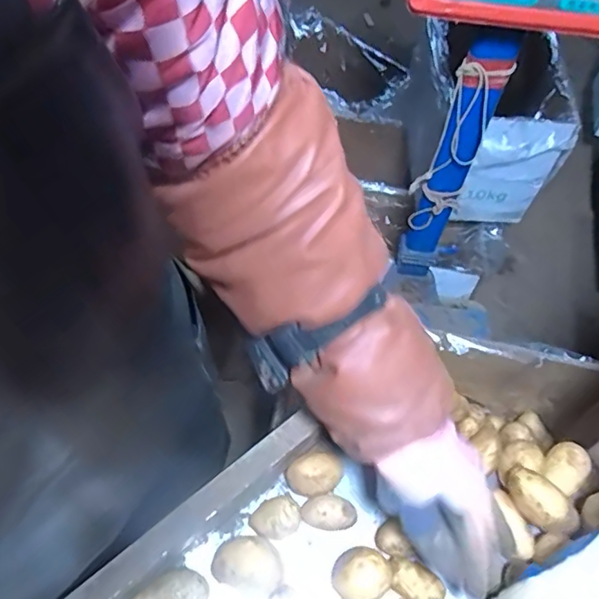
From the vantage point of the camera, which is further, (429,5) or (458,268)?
(458,268)

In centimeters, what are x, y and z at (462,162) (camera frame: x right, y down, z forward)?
(24.9, -20.9, 81.3)

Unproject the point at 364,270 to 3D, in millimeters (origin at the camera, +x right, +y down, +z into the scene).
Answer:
(44, -20, 359)

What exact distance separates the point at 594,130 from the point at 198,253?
1689 mm

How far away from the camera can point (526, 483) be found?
0.464 meters

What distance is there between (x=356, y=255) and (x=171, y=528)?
0.885ft

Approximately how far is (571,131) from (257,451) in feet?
2.964

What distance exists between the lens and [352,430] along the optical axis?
38.6 cm

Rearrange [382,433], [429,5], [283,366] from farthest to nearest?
[429,5] → [283,366] → [382,433]

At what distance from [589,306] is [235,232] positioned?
1477 millimetres

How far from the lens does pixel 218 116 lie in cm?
26.9

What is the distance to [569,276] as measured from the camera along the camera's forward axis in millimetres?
1575

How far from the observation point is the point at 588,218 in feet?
5.287

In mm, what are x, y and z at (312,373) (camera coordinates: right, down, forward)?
(10, 56, 400)

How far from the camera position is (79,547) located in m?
0.389

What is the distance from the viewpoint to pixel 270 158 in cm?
30.5

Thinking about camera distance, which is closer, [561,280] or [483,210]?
[483,210]

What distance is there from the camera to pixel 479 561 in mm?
395

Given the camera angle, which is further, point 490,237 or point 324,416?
point 490,237

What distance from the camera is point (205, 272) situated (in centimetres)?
36.8

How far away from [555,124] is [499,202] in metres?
0.221

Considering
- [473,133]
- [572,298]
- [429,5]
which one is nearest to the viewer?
[429,5]

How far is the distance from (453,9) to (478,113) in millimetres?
205
